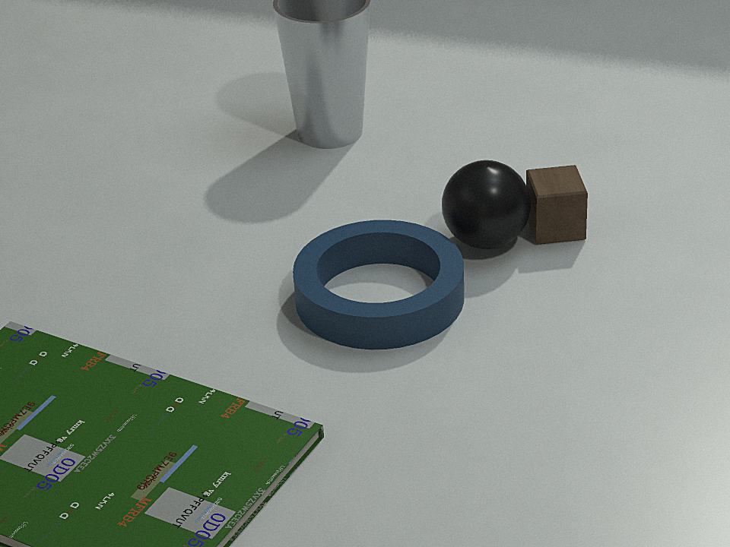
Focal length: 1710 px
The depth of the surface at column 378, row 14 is 1382 mm.
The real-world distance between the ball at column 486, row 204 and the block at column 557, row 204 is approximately 51 mm.
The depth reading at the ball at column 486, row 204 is 1062 mm.
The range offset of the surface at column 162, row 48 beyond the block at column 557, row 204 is 266 mm.
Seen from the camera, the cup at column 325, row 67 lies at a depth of 1167 mm.
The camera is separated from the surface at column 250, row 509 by 900 mm.
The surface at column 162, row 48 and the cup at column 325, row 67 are 230 mm apart.
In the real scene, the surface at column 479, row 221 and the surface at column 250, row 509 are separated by 263 mm, point to point.
